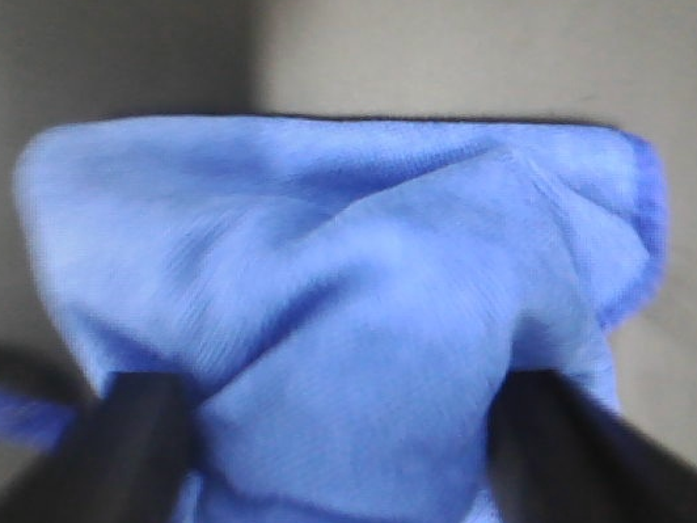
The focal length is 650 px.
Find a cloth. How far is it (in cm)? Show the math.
Position in the image: (346, 281)
Endpoints: (74, 349), (608, 349)
Apparent span = 608 - 74 = 534 px
True span: about 10.1 cm
Distance = focal length * true span / apparent span = 650 * 10.1 / 534 = 12.3 cm
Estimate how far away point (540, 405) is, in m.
0.098
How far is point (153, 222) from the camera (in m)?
0.119
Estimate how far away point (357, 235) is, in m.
0.113
